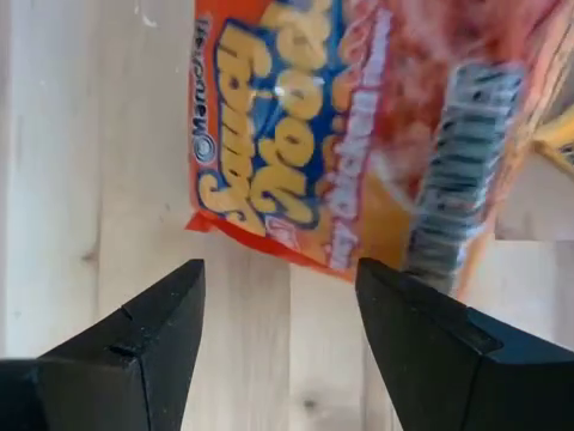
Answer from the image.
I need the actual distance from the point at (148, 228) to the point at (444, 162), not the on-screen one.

~0.129 m

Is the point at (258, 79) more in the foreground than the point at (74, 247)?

yes

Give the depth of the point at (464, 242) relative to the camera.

~0.099 m

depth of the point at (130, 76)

~0.173 m

